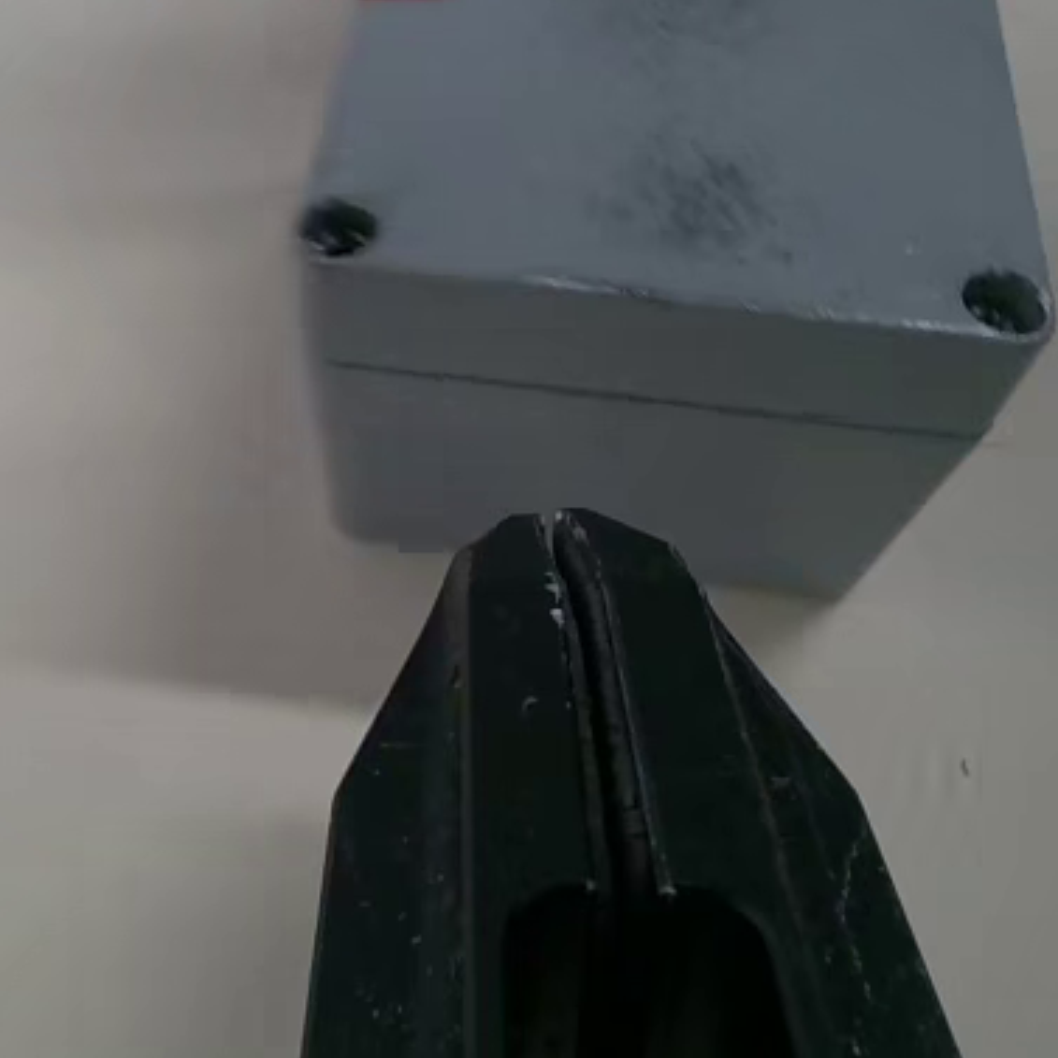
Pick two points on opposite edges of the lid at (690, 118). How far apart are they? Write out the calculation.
Actual size ≈ 7.0 cm
Edges: (340, 78), (1023, 157)
Apparent size = √((1023 − 340)² + (157 − 78)²) = 688 px
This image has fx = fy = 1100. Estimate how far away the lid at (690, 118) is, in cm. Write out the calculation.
Distance from the camera = focal length × actual size / apparent size = 1100 × 7.0 / 688 = 11.2 cm
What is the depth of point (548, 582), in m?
0.09
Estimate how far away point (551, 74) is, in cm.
11.3
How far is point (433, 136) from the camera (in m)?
0.11
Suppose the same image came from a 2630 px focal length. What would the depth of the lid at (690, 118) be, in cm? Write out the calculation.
Distance from the camera = focal length × actual size / apparent size = 2630 × 7.0 / 688 = 26.8 cm
